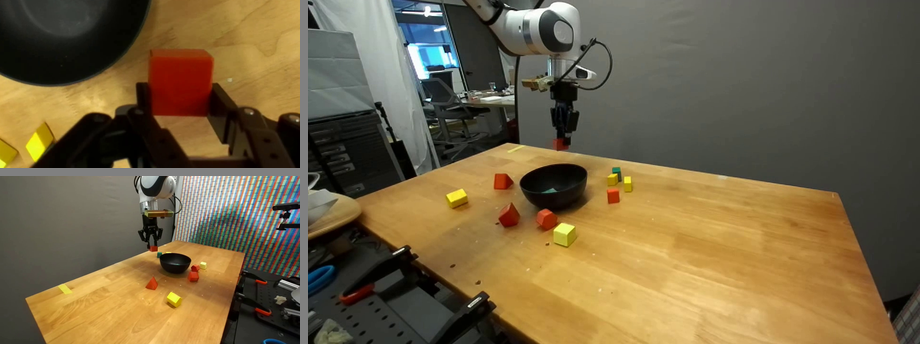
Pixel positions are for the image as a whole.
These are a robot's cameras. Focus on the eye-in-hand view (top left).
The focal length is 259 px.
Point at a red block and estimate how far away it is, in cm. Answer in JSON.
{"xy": [180, 82], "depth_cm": 14.9}
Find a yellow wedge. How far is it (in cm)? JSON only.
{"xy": [40, 141], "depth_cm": 26.4}
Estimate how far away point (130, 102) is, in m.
0.285
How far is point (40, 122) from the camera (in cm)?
29.1
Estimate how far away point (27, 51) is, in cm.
24.8
